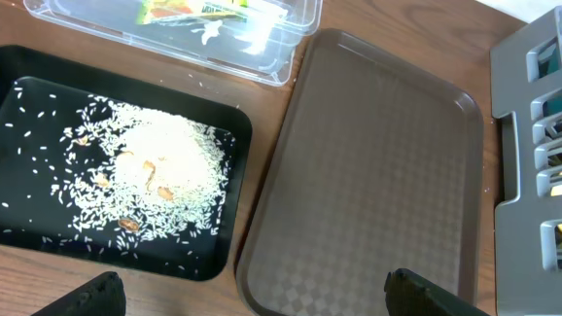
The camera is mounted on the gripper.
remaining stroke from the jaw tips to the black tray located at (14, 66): 27.3 centimeters
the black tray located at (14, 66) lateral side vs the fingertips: Left
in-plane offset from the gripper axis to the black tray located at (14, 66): Left: 25.1 centimeters / up: 3.1 centimeters
